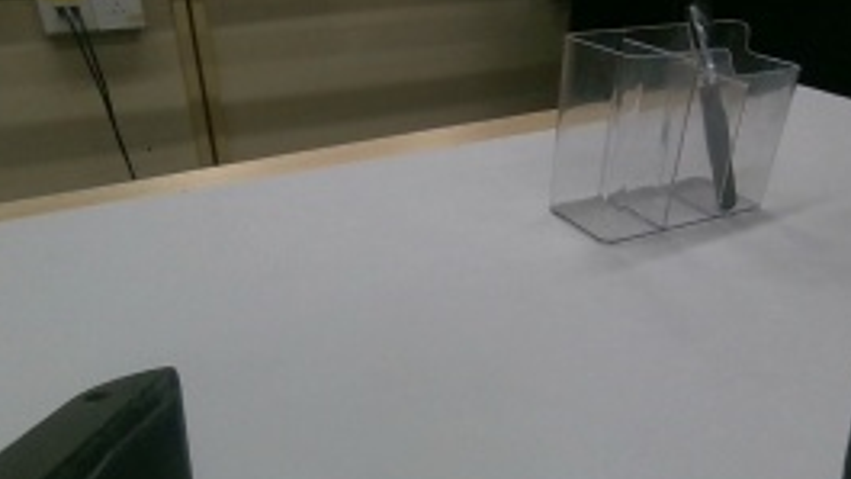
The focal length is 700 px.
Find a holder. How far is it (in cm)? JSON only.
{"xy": [669, 126], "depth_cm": 36.2}
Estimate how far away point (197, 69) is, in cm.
140.8
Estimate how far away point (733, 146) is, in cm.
39.1
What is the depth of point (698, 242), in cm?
39.4
